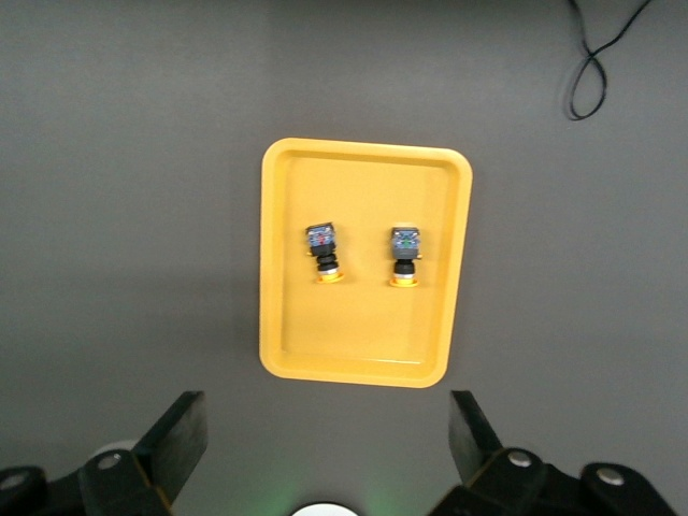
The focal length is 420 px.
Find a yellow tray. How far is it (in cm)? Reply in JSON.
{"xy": [355, 330], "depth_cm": 60.0}
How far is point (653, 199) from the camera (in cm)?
54.5
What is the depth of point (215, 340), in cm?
61.1
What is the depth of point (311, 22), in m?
0.507
